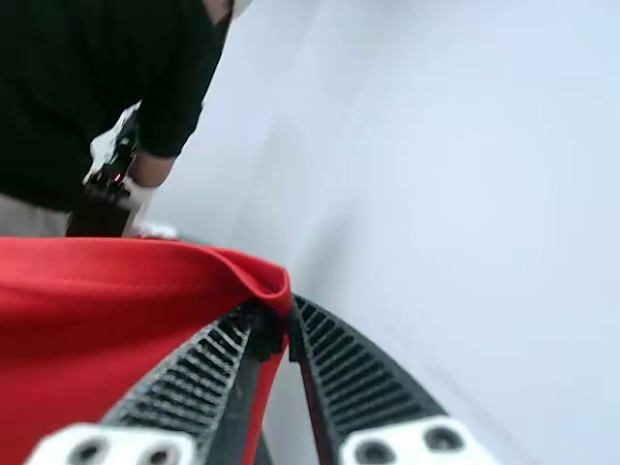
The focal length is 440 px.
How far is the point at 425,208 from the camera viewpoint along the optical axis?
36.70 inches

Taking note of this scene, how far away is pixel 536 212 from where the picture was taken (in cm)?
71.2

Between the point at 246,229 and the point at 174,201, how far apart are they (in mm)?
309

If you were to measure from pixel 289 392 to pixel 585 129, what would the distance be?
0.94 meters

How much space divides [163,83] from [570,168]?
67.8 cm

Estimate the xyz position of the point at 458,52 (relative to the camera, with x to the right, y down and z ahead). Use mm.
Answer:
(348, -393, 997)

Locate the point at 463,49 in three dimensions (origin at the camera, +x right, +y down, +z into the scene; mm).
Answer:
(355, -395, 987)

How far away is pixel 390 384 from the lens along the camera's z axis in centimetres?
9.4

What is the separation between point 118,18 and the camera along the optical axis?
2.059 feet

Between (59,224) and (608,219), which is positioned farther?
(59,224)

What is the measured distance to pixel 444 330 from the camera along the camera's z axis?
793mm

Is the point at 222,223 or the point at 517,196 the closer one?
the point at 517,196

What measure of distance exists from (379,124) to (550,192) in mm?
559

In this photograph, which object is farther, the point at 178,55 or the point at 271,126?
the point at 271,126

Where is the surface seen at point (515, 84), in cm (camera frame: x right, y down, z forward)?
(39.7, -26.8, 83.1)

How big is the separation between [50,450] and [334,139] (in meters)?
1.33

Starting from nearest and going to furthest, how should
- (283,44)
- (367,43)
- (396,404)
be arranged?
(396,404) → (367,43) → (283,44)

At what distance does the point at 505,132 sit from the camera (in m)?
0.82

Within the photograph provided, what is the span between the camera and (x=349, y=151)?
1.27 meters

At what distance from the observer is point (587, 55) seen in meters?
0.72

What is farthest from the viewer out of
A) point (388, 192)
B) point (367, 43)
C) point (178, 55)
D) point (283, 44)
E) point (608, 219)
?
point (283, 44)

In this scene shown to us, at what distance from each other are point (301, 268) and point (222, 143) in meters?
0.70

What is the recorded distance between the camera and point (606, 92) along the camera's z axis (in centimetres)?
67.1
